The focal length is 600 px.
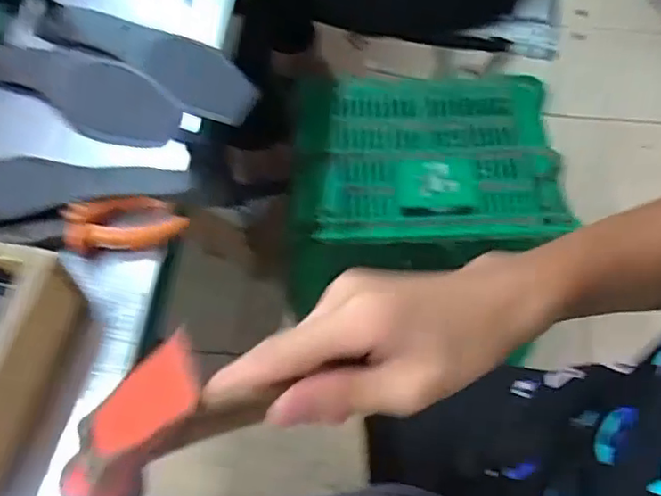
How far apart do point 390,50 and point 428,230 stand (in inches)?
26.33

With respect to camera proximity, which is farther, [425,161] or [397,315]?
[425,161]

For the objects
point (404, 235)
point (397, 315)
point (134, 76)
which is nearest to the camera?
point (397, 315)

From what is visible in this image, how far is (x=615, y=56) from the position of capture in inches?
71.41

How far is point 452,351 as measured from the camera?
0.854ft

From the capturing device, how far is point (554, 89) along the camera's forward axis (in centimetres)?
179.8

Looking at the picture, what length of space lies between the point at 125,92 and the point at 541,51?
2.103ft

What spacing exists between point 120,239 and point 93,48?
9.42 inches

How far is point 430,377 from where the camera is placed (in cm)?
25.9

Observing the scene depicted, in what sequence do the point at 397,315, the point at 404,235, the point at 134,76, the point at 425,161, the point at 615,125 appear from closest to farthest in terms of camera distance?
1. the point at 397,315
2. the point at 134,76
3. the point at 404,235
4. the point at 425,161
5. the point at 615,125

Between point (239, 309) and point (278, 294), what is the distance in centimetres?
8.5

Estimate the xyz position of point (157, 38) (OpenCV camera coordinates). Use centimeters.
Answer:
(-16.7, -20.4, 64.7)

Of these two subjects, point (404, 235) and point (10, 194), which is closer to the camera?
point (10, 194)

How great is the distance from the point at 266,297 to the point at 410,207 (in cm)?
56.6

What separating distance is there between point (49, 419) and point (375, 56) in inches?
42.14

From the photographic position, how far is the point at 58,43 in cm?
64.5

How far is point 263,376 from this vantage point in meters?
0.256

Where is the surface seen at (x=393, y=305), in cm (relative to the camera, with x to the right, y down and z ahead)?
(2.7, 2.5, 25.6)

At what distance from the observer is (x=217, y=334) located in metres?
1.265

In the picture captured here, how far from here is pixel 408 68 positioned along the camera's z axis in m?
1.338

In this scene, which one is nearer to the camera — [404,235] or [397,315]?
[397,315]

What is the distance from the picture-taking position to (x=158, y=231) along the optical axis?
1.641 ft

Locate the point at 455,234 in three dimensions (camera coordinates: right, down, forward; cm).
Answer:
(16.2, -1.8, 76.1)
